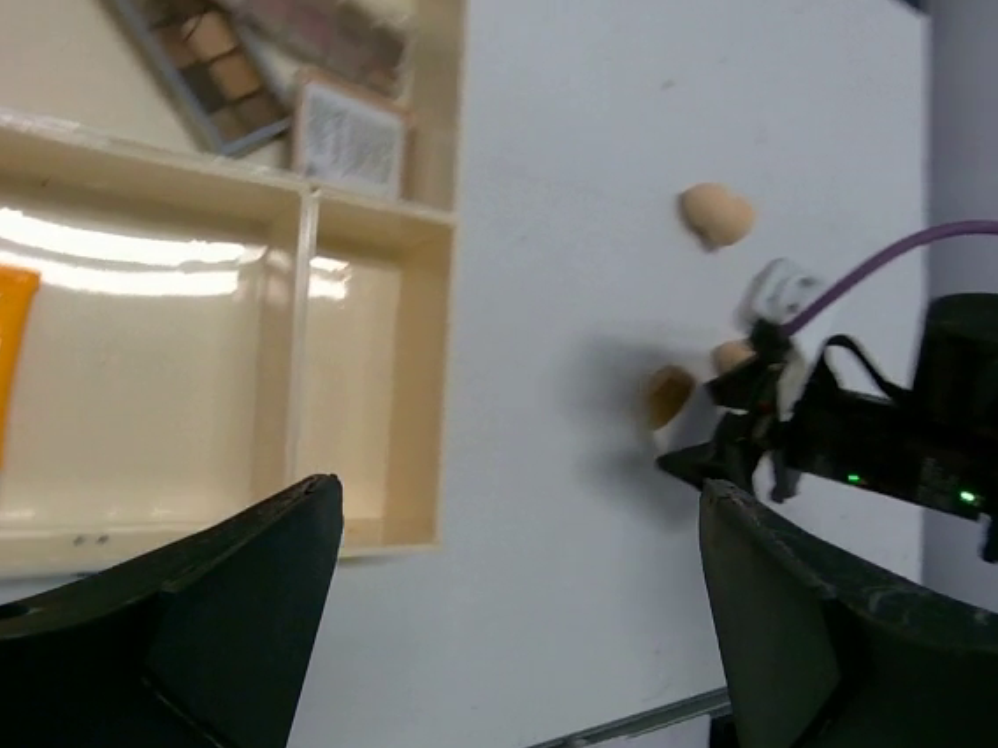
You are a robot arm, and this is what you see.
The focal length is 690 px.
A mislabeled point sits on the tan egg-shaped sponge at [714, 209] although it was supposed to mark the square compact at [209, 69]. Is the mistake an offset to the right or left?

right

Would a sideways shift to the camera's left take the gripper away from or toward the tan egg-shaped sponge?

away from

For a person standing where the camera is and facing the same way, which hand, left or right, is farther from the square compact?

right

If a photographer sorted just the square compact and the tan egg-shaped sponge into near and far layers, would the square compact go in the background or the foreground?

the foreground

